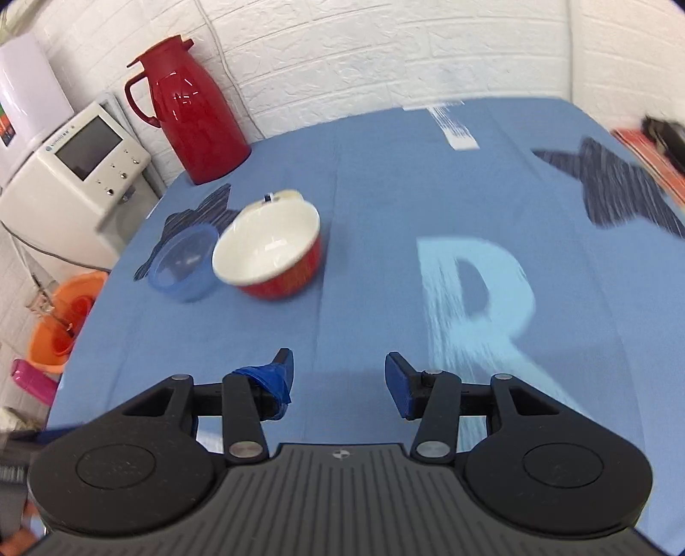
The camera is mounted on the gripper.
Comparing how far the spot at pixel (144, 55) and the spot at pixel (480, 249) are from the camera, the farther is the spot at pixel (144, 55).
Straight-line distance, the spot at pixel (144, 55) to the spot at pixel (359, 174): 46.4 cm.
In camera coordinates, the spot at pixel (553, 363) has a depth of 17.9 cm.
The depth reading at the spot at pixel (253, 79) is 52.4 cm.
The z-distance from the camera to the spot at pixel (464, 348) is 20.9 cm.
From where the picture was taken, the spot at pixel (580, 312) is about 19.4 cm away.
